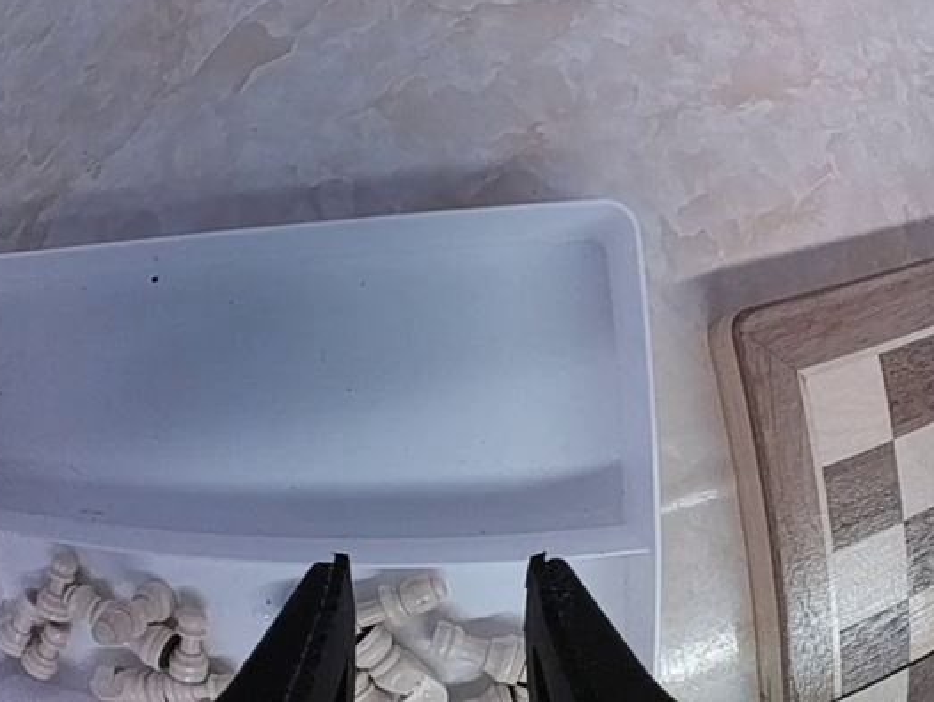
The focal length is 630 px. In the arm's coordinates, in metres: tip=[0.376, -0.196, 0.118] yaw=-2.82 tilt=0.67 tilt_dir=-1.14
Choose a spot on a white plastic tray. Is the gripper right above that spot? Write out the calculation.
White plastic tray: pixel (398, 391)
Going straight down, the gripper lands at: (464, 496)
Offset right in the image: about -0.021 m
Offset up in the image: about 0.035 m
Image right, in the arm's axes = (cos(yaw), sin(yaw)) = (cos(-2.82), sin(-2.82)) = (-0.949, -0.316)
Image up, in the arm's axes = (-sin(yaw), cos(yaw)) = (0.316, -0.949)
Move = offset right * image right + offset up * image up = -0.021 * (-0.949, -0.316) + 0.035 * (0.316, -0.949) = (0.031, -0.027) m
Goal = tip + move = (0.376, -0.196) + (0.031, -0.027) = (0.407, -0.223) m
Distance to move = sqrt(0.031^2 + (-0.027)^2) = 0.041 m
Lined up (within 0.02 m)? 0.041 >= 0.02, so no
